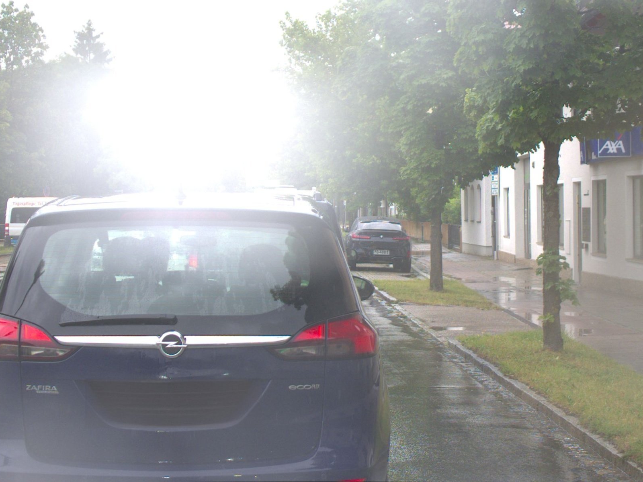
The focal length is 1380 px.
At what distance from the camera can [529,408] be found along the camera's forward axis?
1151 centimetres

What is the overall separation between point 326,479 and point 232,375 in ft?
1.82

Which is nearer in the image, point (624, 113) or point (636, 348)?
point (624, 113)

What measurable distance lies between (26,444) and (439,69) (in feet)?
74.7

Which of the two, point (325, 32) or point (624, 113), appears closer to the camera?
point (624, 113)

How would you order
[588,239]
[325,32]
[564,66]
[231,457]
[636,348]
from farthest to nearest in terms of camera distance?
[325,32] → [588,239] → [636,348] → [564,66] → [231,457]

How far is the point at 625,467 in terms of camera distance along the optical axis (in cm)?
852

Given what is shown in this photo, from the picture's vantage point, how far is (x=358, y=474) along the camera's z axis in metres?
5.32

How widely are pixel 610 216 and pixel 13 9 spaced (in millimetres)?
33386

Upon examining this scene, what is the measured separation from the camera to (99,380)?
17.5 ft

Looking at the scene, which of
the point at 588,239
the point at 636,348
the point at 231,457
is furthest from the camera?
the point at 588,239

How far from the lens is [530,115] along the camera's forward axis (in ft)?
48.0

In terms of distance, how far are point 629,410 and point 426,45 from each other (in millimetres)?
16108

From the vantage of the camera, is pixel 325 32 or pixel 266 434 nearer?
pixel 266 434

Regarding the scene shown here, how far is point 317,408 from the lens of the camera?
210 inches

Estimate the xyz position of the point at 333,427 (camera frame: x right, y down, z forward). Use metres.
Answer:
(0.05, 0.72, 5.30)

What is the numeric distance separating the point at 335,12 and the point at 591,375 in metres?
44.7

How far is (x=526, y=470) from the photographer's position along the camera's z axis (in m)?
8.49

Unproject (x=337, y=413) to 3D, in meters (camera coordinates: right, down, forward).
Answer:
(0.06, 0.67, 5.35)

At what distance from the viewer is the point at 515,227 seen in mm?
46179

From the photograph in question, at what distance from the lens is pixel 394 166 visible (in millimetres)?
52032

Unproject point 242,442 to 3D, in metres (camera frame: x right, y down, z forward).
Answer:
(-0.30, 0.77, 5.27)

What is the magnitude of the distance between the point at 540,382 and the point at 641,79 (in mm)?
3379
